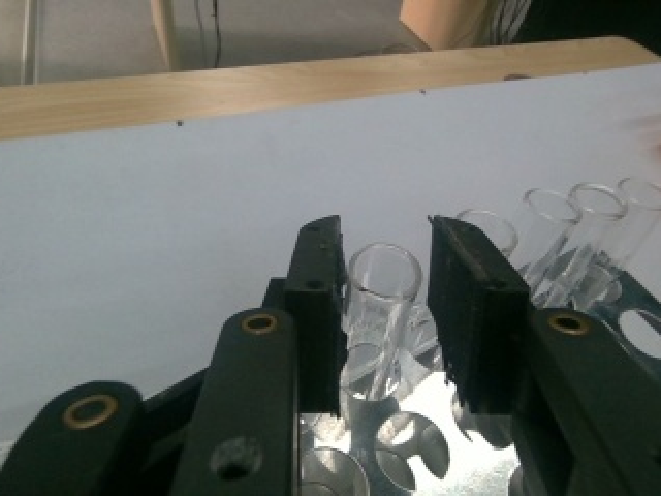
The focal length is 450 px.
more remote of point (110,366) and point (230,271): point (230,271)
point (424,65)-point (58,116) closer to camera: point (58,116)
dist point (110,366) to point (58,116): 22.7 cm
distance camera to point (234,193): 26.7 cm
